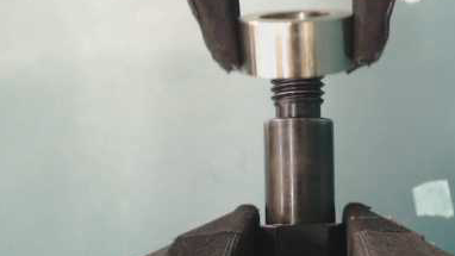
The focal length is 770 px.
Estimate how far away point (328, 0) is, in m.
0.293
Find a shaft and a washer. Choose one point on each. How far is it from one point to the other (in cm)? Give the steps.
Shaft: at (299, 162), depth: about 15.6 cm
Washer: at (294, 43), depth: about 15.0 cm
Gap in the image plane: about 2.3 cm
Depth gap = 15.6 - 15.0 = 0.6 cm
Straight-line distance = sqrt(gap in the image plane^2 + depth gap^2) = sqrt(2.3^2 + 0.6^2) = 2.4 cm
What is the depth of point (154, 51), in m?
0.292
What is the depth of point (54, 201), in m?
0.266
